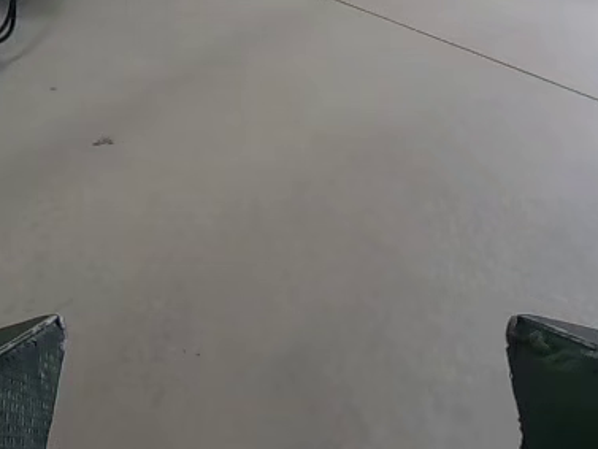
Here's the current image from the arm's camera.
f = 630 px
Guess how far the spot at (x=208, y=195) is from the lens. I need it in cm. Just the number.
24.7
Now find how far the spot at (x=42, y=333) is from the spot at (x=208, y=195). I need it in cm. Just the number.
16.2
the spot at (x=42, y=333) further than 6 cm from cam
yes
Judging from the image, how far is the spot at (x=173, y=118) from the spot at (x=91, y=275)? I need it in cm. Just the number.
10.3
How far into the scene is the spot at (x=173, y=118), counting from the camera? I need it in cm. Just the number.
28.5
Which is nearer in depth, the spot at (x=113, y=194) or the spot at (x=294, y=424)?
spot at (x=294, y=424)
Estimate the distance from the camera to the spot at (x=91, y=275). I need it in cm. Just the number.
20.6
depth of the spot at (x=45, y=373)
I need it in cm. Just the number.
8.9
